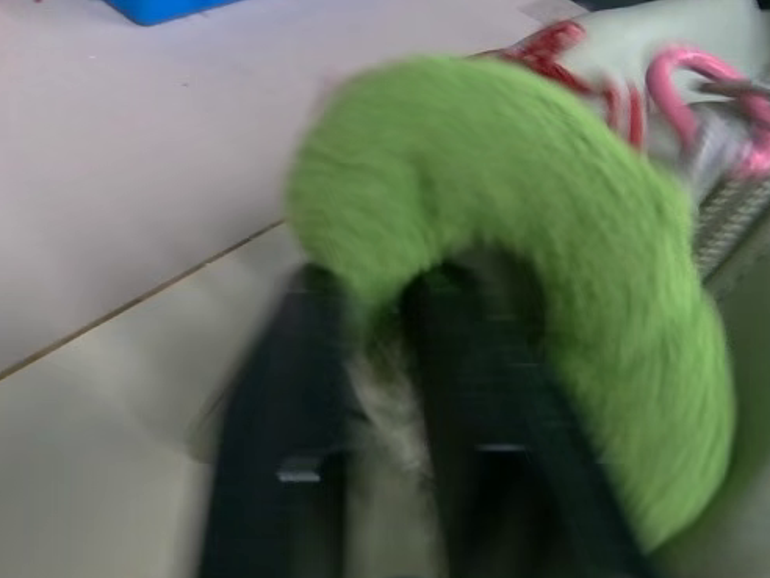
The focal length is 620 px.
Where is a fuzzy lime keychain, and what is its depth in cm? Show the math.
Location: (437, 158)
Edge pixels: (321, 118), (732, 407)
Size in pixels = sqrt((732 - 321)**2 + (407 - 118)**2) = 502 px
Physical size ~ 6.8 cm
Distance from the camera = focal length * physical size / size in pixels = 620 * 6.8 / 502 = 8.4 cm
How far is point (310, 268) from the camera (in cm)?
8.9
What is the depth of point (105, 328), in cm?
23.0
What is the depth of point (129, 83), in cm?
34.0
